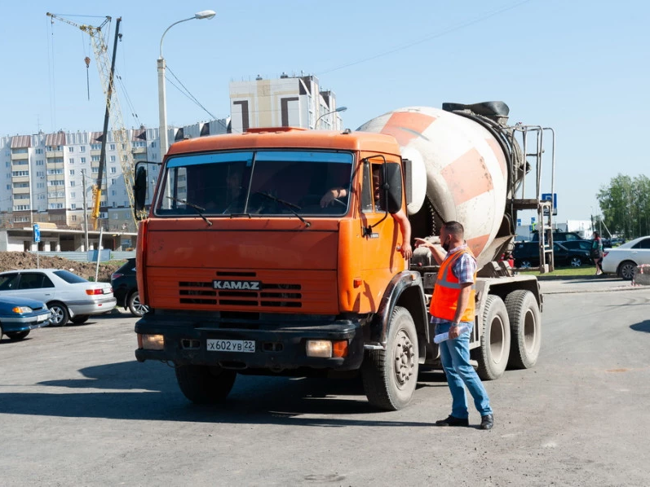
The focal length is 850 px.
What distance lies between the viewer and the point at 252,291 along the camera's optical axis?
759 centimetres

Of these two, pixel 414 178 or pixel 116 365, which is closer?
pixel 414 178

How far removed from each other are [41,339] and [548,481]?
1474 centimetres

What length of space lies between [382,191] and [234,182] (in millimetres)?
1391

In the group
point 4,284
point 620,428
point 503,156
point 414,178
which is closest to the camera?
point 620,428

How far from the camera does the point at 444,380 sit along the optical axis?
10.6 metres

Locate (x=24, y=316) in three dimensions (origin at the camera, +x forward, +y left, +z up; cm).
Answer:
(1725, 616, -149)

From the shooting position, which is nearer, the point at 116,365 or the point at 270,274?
the point at 270,274

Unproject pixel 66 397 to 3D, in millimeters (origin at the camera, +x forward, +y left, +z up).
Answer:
(9471, 2903, -1735)

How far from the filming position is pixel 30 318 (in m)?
17.3

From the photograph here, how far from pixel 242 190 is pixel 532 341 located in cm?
555

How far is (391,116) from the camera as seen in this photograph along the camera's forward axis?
1019 centimetres

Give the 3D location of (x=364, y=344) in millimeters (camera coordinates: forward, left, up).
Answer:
(7593, -359, -912)

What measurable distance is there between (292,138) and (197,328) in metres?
1.99

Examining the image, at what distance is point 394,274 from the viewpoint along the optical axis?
816cm

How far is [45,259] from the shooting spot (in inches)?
1925

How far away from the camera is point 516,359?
1117 cm

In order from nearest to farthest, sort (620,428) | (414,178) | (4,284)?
(620,428), (414,178), (4,284)

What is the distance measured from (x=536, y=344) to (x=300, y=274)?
5498 mm

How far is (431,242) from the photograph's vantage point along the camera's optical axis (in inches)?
366

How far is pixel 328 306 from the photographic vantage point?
738 cm

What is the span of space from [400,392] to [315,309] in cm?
141

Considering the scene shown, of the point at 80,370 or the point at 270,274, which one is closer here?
the point at 270,274
